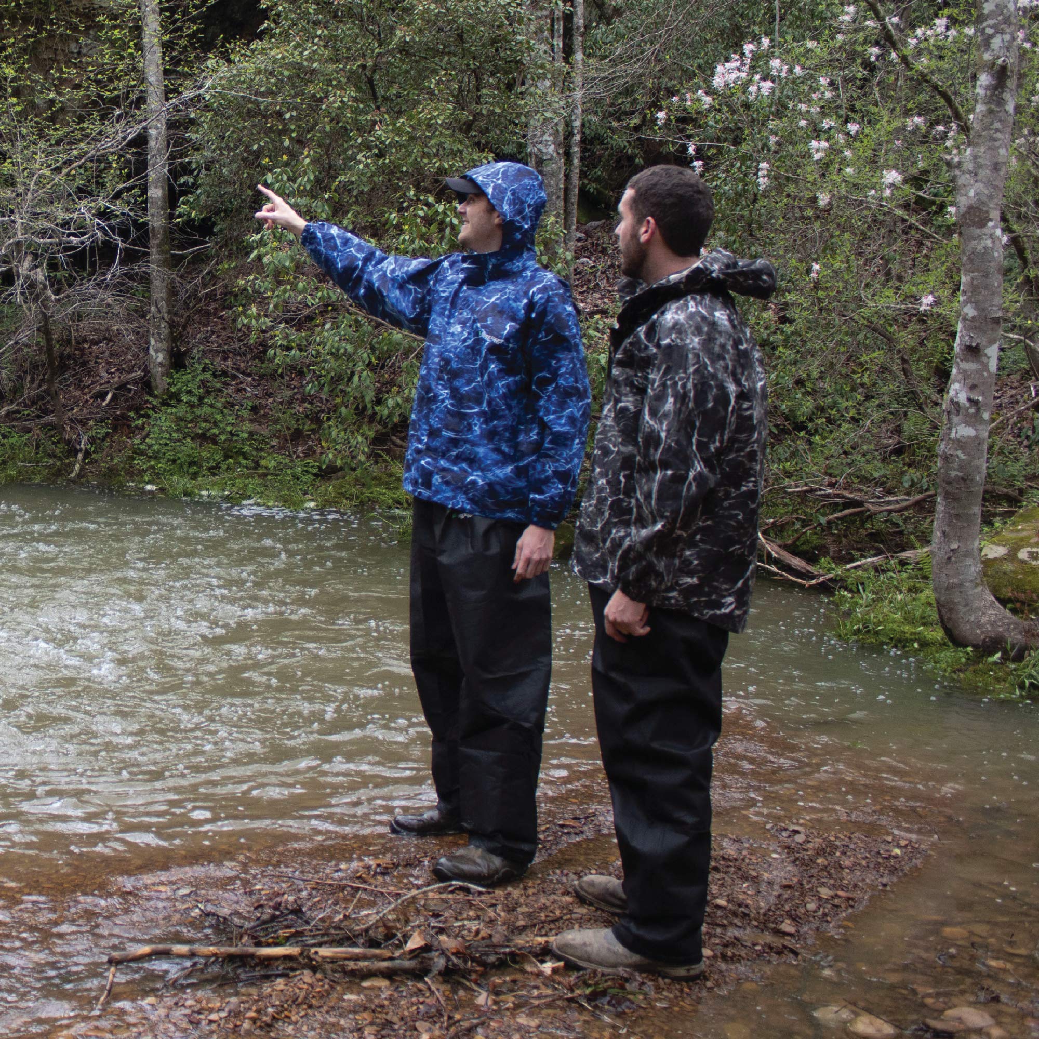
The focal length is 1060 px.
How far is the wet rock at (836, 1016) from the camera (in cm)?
254.7
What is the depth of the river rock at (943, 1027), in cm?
252.0
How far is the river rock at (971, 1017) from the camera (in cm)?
256.4
